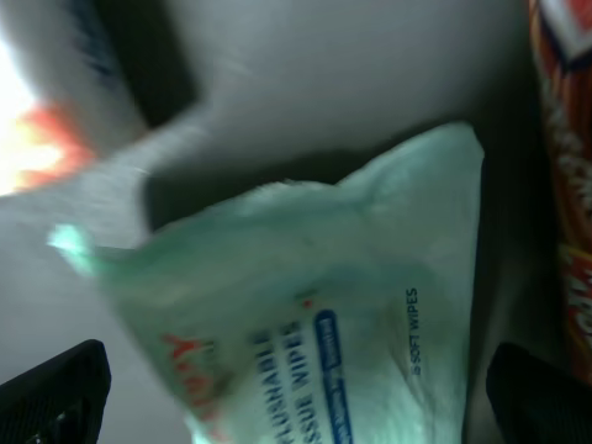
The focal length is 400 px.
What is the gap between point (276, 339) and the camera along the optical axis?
0.08 m

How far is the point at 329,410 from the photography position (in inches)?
3.49

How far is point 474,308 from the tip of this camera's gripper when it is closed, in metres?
0.05

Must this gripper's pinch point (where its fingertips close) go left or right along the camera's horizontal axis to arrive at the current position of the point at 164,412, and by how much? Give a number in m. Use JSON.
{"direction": "left", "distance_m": 0.039}

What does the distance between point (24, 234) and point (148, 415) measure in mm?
65

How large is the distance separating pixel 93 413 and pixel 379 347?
67mm

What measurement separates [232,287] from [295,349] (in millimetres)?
19

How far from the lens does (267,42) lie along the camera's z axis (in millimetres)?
75

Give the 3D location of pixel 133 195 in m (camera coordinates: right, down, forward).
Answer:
(-0.036, -0.006, 0.089)

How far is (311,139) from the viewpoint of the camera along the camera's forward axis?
0.08 meters

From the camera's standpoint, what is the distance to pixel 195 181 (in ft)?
0.29

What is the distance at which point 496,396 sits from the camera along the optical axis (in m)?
0.09

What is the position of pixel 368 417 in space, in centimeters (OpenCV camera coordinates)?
(1.7, 4.5, 9.1)

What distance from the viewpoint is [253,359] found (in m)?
0.08

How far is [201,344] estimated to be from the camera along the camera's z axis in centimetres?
7.6

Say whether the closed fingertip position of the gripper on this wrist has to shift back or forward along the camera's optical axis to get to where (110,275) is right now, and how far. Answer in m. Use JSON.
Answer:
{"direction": "back", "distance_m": 0.023}

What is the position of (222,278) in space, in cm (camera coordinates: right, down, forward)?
(-1.4, 1.0, 7.5)

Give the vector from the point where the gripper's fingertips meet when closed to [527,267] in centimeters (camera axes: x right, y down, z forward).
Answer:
(5.7, -2.3, 0.1)

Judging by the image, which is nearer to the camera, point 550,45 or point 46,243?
point 550,45

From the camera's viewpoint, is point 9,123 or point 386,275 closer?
point 9,123

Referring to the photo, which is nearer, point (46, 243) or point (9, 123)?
point (9, 123)

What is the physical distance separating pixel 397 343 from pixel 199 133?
0.06 metres

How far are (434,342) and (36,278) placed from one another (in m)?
0.10

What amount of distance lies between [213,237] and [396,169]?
0.04m

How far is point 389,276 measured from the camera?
0.08 m
